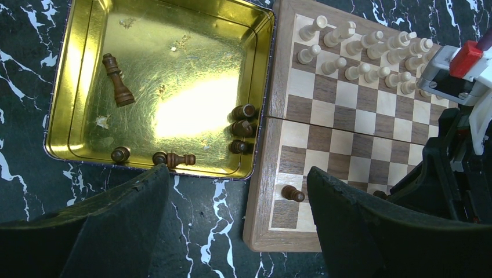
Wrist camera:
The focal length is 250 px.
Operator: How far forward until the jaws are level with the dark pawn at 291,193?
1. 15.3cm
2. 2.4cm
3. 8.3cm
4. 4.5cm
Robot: 4
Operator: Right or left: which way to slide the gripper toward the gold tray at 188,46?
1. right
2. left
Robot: 2
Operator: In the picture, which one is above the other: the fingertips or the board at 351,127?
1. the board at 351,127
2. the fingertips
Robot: 1
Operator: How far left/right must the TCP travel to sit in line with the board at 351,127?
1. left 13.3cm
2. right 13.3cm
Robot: 2
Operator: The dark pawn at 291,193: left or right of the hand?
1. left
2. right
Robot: 2
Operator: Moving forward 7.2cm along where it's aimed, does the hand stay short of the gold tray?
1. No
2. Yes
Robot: 2
